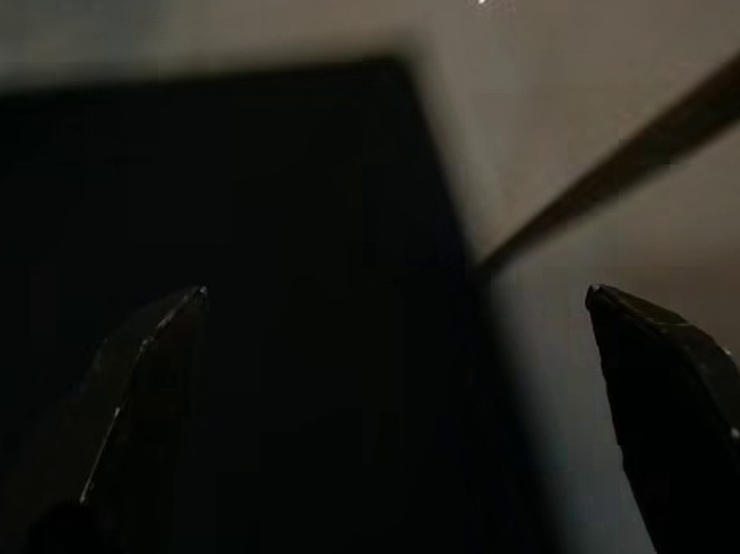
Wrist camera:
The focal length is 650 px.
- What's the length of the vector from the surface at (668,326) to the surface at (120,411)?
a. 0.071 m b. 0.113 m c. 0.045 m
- a.
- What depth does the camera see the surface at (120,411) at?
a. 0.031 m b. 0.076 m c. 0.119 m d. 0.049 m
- b.
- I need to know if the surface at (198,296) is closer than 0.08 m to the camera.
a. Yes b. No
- b.
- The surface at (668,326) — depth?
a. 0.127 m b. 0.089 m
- b.
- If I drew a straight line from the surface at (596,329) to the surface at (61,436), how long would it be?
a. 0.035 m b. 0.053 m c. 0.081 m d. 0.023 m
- c.
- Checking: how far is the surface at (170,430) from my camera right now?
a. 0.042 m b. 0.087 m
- b.
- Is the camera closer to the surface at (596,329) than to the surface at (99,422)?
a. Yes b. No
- b.
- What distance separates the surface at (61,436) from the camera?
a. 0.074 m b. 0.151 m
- a.
